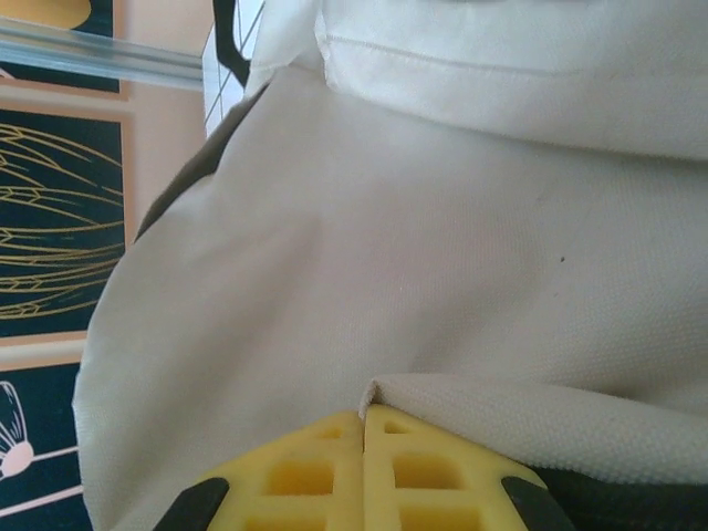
From where the picture was taken, the spot at pixel (x=291, y=293) is about 6.9 in away.
Between the spot at pixel (x=384, y=167) and the spot at pixel (x=538, y=65), the more distant from the lens is the spot at pixel (x=384, y=167).
The spot at pixel (x=73, y=84) is at a depth of 24.7 in.
In the depth comparison of the spot at pixel (x=426, y=434) and the spot at pixel (x=47, y=299), the closer one is the spot at pixel (x=426, y=434).
The distance from the camera to the spot at pixel (x=135, y=214) is 25.6 in.
